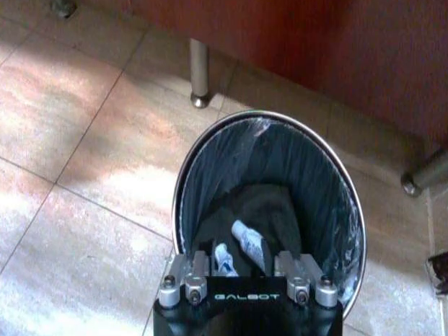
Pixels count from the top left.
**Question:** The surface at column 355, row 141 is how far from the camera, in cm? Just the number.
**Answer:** 66.8

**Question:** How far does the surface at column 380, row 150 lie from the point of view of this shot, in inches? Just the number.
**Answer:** 26.1

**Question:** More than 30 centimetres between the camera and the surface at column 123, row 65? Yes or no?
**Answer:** Yes.

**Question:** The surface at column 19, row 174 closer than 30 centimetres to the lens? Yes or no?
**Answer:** No.

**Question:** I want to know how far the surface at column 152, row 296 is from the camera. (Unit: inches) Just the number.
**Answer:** 19.2

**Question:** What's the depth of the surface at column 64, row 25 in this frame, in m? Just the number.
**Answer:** 0.742

